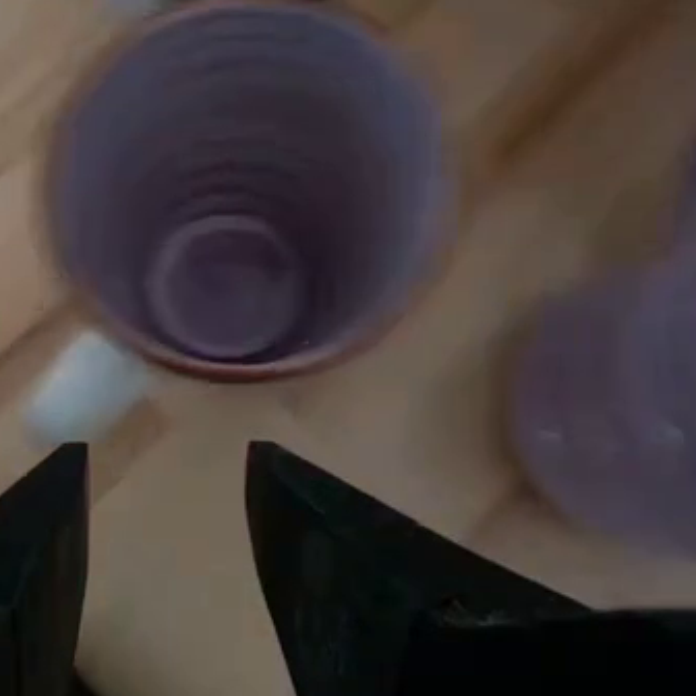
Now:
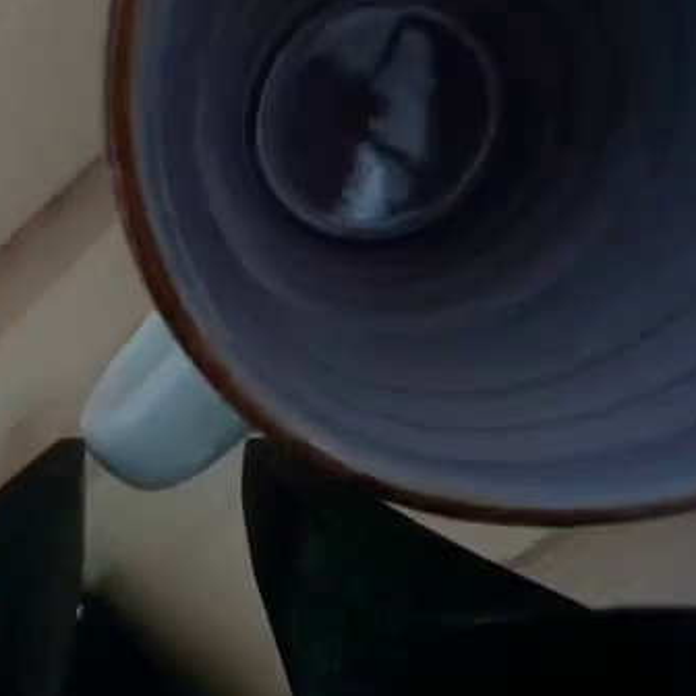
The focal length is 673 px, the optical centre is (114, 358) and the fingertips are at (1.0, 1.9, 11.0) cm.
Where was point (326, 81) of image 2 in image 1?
[202, 268]
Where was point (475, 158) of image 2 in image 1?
[292, 304]
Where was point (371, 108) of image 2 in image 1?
[227, 287]
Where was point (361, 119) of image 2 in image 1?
[221, 292]
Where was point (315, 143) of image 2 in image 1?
[196, 300]
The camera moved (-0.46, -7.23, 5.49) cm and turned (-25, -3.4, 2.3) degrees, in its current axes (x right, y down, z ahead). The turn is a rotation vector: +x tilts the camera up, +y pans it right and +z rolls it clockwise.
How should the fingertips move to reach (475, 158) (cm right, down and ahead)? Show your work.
Same point in image 1: (292, 304)
Lens distortion: small
Corrected for the turn = (292, 304) rotated by (25, 3.4, -2.3) degrees = (357, -39)
Shift in y = -39 - 158 = -197 px
Pixels from centre = -39 - 358 = -397 px
Depth = (focal length · move down - pixels from centre · move ahead) / shift = (673 · (-7.23) - (-397) · 5.49) / (-197) = (-4865.79 - (-2179.53)) / (-197) = -2686.26 / (-197) = 13.6 cm
Right of the camera = (x - centre x) · depth / focal length = (475 - 114) · 13.6 / 673 = 7.3 cm
Down from the camera = (y - centre y) · depth / focal length = (158 - 358) · 13.6 / 673 = -4.0 cm
Offset = (right, down, depth) - fingertips = (7.3, -4.0, 13.6) - (1.0, 1.9, 11.0) = (6.3, -5.9, 2.6) cm
Between the fingers? no
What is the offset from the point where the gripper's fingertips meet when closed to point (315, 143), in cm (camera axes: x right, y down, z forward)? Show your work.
Same point in image 1: (196, 300)
Lens distortion: small
Corrected for the turn = (196, 300) rotated by (25, 3.4, -2.3) degrees = (244, -37)
Shift in y = -37 - 143 = -180 px
Pixels from centre = -37 - 358 = -395 px
Depth = (focal length · move down - pixels from centre · move ahead) / shift = (673 · (-7.23) - (-395) · 5.49) / (-180) = (-4865.79 - (-2168.55)) / (-180) = -2697.24 / (-180) = 15.0 cm
Right of the camera = (x - centre x) · depth / focal length = (315 - 114) · 15.0 / 673 = 4.5 cm
Down from the camera = (y - centre y) · depth / focal length = (143 - 358) · 15.0 / 673 = -4.8 cm
Offset = (right, down, depth) - fingertips = (4.5, -4.8, 15.0) - (1.0, 1.9, 11.0) = (3.5, -6.7, 4.0) cm
Between the fingers? no
